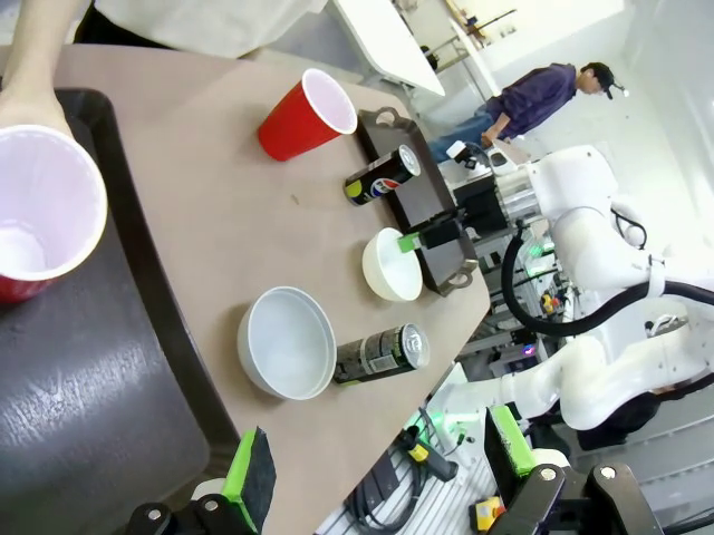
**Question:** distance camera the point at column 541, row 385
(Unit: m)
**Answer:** roughly 0.790 m

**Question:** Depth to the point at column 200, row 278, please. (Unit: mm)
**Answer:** roughly 400 mm

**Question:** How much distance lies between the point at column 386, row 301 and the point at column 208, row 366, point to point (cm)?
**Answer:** roughly 32.9 cm

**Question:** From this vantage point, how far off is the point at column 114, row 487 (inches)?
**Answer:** roughly 9.6 in

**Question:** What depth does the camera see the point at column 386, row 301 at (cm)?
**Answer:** roughly 62.7 cm

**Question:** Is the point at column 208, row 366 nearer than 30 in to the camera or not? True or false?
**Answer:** true

